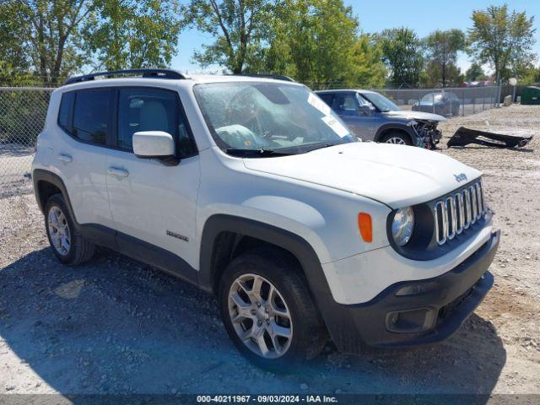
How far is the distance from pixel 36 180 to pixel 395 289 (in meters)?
4.09

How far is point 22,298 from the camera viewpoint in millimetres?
4336

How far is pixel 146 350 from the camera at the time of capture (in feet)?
11.2

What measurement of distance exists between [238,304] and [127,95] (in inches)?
80.7

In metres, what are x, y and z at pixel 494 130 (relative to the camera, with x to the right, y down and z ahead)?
(9.00, -2.89, 19.03)

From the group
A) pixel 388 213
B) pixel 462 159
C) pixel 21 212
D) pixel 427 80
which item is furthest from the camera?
pixel 427 80

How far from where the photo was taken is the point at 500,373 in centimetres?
305

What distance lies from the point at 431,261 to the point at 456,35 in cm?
8382

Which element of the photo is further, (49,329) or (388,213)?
(49,329)

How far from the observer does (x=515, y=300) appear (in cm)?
400

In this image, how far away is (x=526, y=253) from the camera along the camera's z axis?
16.5 ft

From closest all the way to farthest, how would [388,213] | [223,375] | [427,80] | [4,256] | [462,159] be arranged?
1. [388,213]
2. [223,375]
3. [4,256]
4. [462,159]
5. [427,80]

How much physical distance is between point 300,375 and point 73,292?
7.98ft

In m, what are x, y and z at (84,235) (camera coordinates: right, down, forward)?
(-1.76, 0.32, 4.51)

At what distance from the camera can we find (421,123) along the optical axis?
11.7 metres

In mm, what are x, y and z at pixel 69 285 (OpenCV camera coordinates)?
(-1919, 796, 4555)

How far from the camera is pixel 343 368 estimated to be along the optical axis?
3143 millimetres

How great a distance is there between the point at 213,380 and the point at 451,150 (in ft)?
39.0

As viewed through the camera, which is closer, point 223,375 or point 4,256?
point 223,375

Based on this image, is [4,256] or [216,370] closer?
[216,370]

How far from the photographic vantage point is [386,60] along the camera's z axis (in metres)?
72.0

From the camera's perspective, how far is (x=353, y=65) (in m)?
27.4

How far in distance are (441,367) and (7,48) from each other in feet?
55.9
